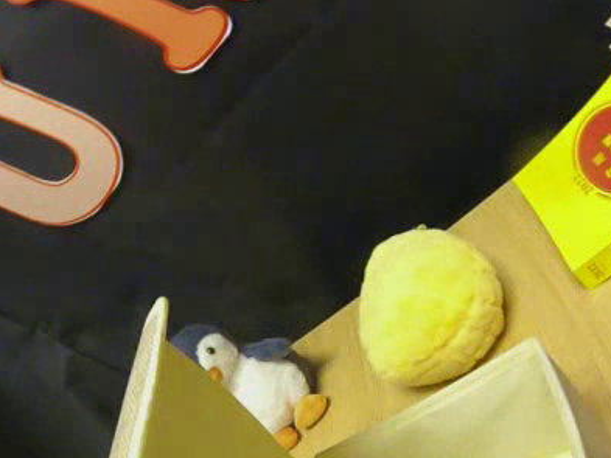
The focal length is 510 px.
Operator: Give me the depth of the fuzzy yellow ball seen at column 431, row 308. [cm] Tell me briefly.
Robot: Depth: 47.2 cm.
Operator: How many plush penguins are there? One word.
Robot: One
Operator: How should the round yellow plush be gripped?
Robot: Gently, around its sides.
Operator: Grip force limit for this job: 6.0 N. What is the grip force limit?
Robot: 6.0 N
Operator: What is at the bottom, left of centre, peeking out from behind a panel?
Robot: It is a small plush penguin with a blue and white body.
